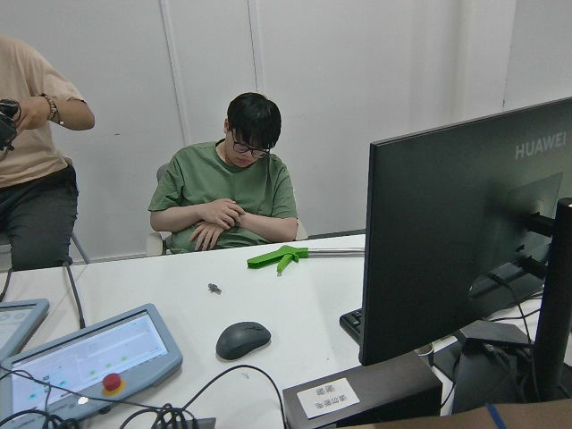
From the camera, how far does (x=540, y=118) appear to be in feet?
1.713

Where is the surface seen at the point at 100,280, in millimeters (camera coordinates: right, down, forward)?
(-487, 175, 1079)

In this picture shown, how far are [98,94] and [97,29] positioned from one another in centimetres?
30.8

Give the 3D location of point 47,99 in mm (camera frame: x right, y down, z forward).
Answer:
(-756, -359, 1303)

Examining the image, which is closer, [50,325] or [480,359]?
[480,359]

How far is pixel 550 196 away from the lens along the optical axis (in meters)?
0.584

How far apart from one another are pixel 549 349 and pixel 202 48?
197.6 cm

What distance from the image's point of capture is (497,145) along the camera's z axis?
1.627ft

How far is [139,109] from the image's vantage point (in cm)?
217.1

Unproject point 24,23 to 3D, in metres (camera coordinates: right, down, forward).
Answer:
(-1.257, -0.908, 1.966)

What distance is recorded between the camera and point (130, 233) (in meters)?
2.456

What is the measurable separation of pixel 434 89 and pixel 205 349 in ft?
6.476

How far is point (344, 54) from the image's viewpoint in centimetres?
215.4

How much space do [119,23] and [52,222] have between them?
1163 mm

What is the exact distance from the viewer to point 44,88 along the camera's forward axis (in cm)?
141.7

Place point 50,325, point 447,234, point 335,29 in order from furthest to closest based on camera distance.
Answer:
point 335,29
point 50,325
point 447,234

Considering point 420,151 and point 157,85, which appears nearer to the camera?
point 420,151

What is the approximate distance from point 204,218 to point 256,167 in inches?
11.27

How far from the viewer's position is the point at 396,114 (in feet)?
7.560

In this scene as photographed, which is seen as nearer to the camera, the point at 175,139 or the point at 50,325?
the point at 50,325

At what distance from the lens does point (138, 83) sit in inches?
83.36

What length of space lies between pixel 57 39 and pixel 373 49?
5.162ft

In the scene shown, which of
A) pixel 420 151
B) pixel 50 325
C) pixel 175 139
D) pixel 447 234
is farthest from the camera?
pixel 175 139
